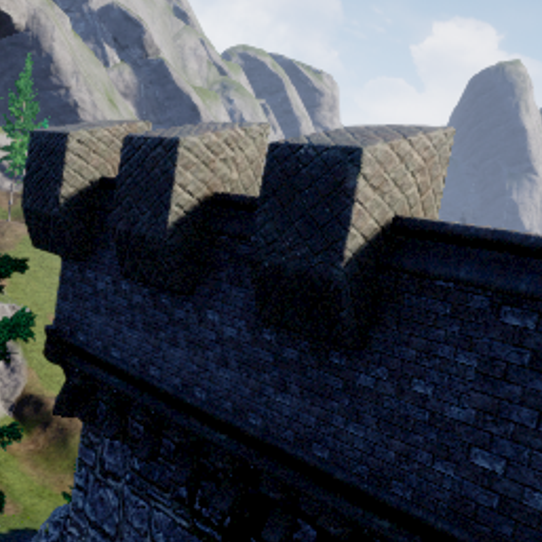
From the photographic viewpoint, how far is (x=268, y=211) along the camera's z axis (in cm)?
692

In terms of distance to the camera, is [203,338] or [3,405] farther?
[3,405]

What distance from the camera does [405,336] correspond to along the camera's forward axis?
19.7 ft

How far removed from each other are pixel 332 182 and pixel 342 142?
17.1 inches

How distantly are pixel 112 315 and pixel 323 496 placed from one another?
15.8 feet

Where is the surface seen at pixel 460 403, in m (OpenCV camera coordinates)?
(1.61, 1.13, 5.44)

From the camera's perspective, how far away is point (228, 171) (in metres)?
8.81

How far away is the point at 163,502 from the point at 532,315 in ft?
21.7

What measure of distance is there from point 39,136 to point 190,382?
504 centimetres

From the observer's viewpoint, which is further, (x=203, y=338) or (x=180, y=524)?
(x=180, y=524)

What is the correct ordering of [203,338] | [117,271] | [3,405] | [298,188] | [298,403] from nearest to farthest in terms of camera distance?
1. [298,188]
2. [298,403]
3. [203,338]
4. [117,271]
5. [3,405]

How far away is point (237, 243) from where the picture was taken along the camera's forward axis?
8.18 meters

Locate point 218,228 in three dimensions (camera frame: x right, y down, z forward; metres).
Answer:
(-0.55, -0.45, 8.33)

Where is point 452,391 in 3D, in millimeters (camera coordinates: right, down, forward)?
(1557, 1030, 5528)

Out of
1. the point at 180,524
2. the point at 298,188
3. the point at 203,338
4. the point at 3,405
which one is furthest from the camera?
the point at 3,405

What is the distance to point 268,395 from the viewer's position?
7.43m

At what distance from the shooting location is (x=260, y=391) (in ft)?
24.8

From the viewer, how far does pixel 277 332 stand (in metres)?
7.44

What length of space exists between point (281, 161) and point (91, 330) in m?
5.19

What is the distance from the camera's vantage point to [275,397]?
289 inches

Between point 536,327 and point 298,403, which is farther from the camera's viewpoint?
point 298,403

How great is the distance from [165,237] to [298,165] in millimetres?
2388

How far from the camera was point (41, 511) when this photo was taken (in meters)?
42.8
